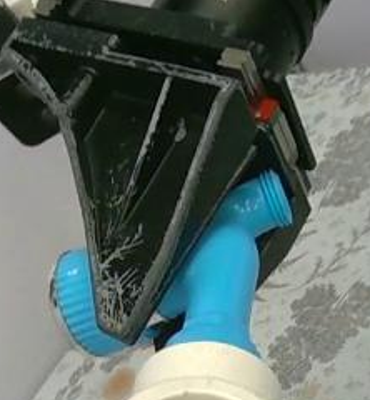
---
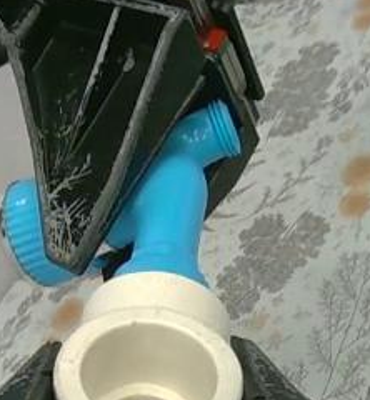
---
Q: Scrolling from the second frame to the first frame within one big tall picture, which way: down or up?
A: up
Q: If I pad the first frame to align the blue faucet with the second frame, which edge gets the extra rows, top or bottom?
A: bottom
